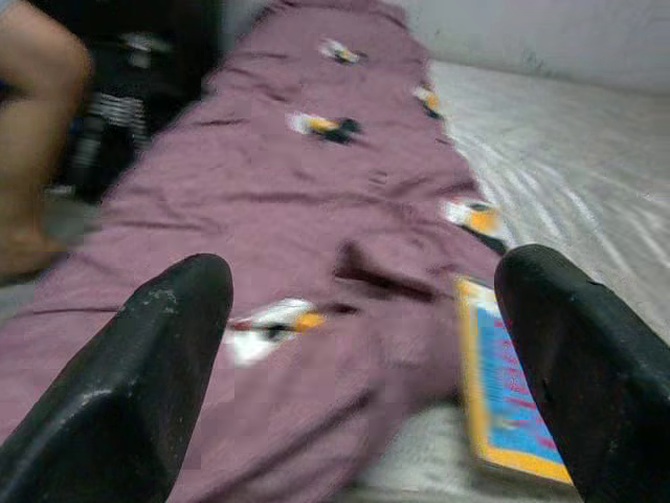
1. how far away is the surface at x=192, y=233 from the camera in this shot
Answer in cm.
The camera is 44.3 cm from the surface at x=192, y=233.
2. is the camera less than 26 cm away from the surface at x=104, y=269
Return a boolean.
False
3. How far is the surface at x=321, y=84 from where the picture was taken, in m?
0.896 m from the camera.
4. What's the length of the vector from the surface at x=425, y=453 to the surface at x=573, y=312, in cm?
Somewhere around 27.2 cm.
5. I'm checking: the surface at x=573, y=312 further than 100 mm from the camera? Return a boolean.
False
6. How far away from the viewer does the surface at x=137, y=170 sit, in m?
The depth is 0.554 m.
